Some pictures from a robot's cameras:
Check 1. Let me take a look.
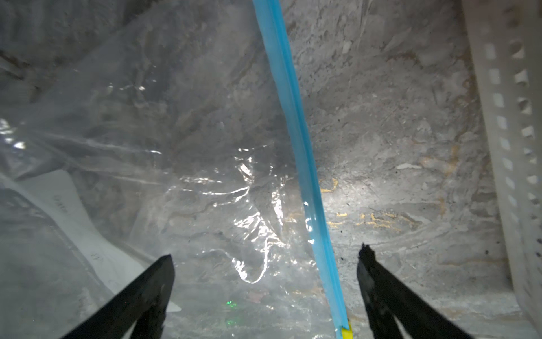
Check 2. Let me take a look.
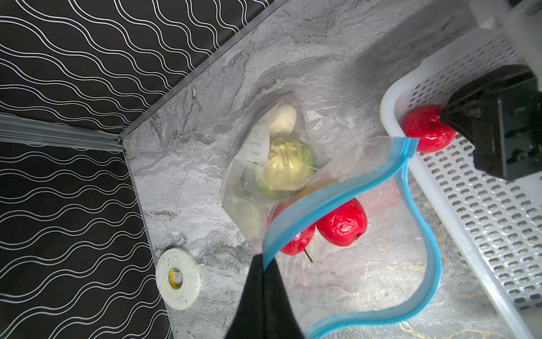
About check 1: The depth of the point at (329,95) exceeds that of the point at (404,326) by 46 millimetres.
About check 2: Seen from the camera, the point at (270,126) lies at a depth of 344 millimetres.
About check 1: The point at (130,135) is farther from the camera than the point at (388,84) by 26 millimetres.
